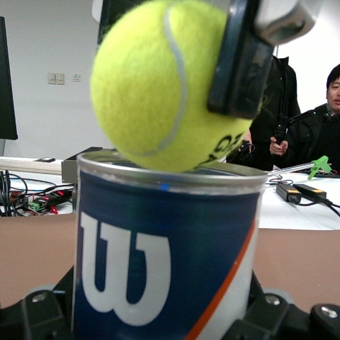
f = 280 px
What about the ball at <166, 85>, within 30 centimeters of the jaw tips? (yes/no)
Yes

